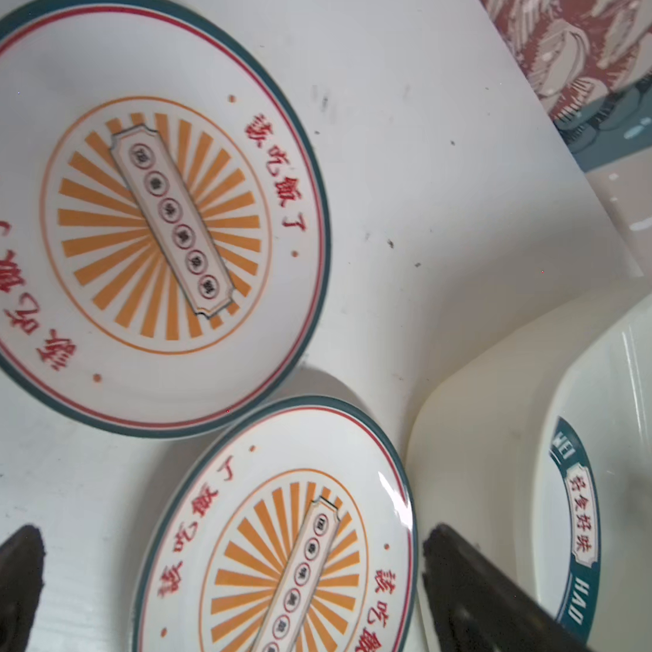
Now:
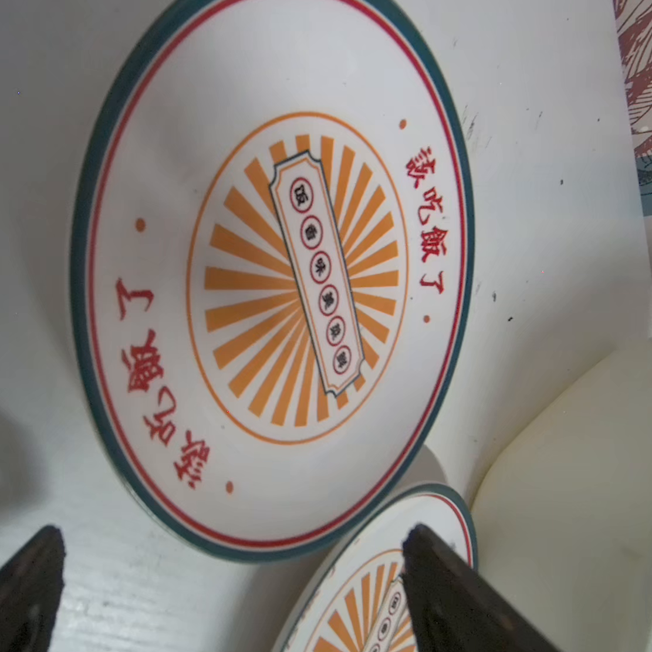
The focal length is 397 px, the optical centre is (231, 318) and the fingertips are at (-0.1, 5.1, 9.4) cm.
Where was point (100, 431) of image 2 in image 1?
out of view
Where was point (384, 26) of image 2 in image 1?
[197, 33]
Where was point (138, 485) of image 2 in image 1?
out of view
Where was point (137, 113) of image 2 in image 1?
out of view
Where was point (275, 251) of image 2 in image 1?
[122, 198]
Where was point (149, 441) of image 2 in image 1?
[11, 328]
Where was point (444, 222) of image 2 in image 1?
[293, 172]
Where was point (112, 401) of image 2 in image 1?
out of view
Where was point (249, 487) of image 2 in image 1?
[117, 381]
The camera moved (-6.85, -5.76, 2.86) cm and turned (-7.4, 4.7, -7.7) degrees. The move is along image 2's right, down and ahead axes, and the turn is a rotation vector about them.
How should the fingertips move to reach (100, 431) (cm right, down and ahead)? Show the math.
In image 1: out of view, so can't triangulate
Estimated depth ~ 9.5 cm
Right of the camera ~ -3.2 cm
Down from the camera ~ 2.5 cm
From the fingertips = (right, down, depth) - fingertips = (-3.2, 2.5, 9.5) - (-0.1, 5.1, 9.4) = (-3.1, -2.6, 0.1) cm
Between the fingers? no
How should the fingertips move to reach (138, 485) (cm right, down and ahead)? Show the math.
In image 1: out of view, so can't triangulate
Estimated depth ~ 10.2 cm
Right of the camera ~ -2.4 cm
Down from the camera ~ 4.0 cm
From the fingertips = (right, down, depth) - fingertips = (-2.4, 4.0, 10.2) - (-0.1, 5.1, 9.4) = (-2.3, -1.1, 0.8) cm
Between the fingers? maybe
